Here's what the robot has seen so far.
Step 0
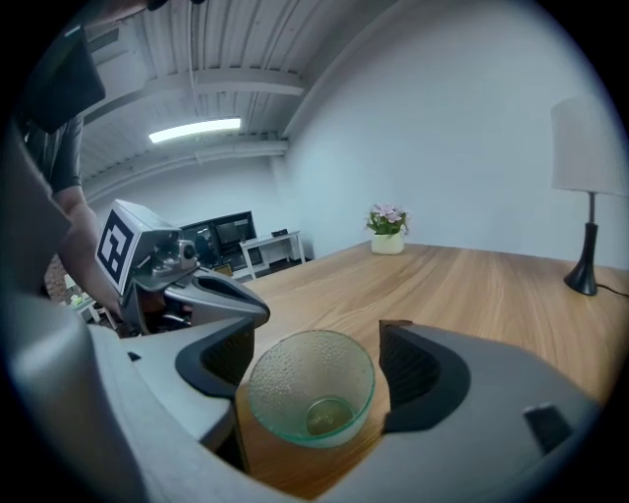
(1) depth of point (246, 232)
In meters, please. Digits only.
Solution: 3.06
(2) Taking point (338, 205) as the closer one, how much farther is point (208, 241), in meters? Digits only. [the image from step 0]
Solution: 1.01
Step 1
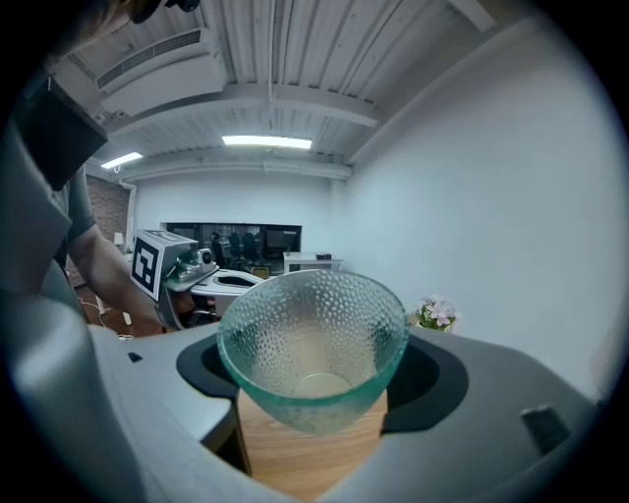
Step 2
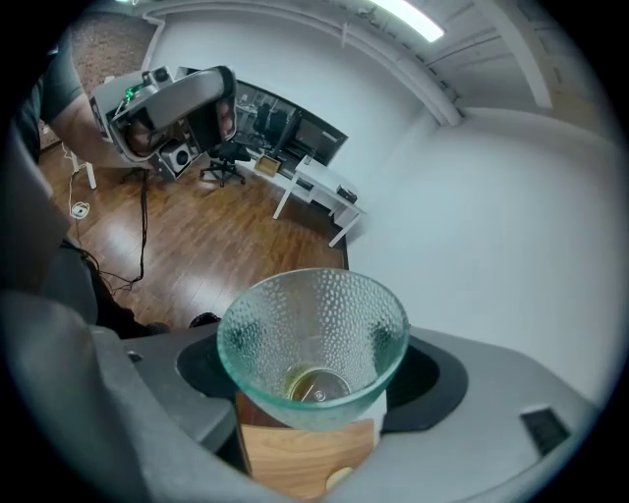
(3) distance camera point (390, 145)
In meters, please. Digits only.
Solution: 1.78
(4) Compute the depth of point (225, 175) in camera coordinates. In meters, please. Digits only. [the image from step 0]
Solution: 2.46
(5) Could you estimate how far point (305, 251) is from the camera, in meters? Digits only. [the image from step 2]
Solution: 1.74
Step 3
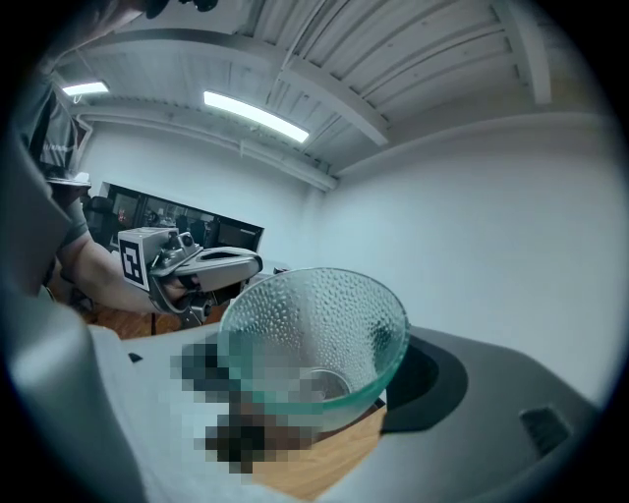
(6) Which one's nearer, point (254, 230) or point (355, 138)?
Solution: point (355, 138)
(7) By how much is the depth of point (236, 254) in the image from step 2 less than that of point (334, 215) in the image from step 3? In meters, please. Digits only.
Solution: 0.85
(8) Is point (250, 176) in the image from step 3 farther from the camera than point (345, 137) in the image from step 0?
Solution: Yes
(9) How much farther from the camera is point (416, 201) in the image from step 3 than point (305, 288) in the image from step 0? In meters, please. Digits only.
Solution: 0.72
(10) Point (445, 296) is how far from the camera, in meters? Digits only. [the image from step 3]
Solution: 0.78
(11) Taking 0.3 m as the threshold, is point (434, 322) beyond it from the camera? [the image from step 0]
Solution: No
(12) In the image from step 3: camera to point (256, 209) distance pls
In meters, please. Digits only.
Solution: 2.44
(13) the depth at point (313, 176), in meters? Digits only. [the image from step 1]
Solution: 2.96
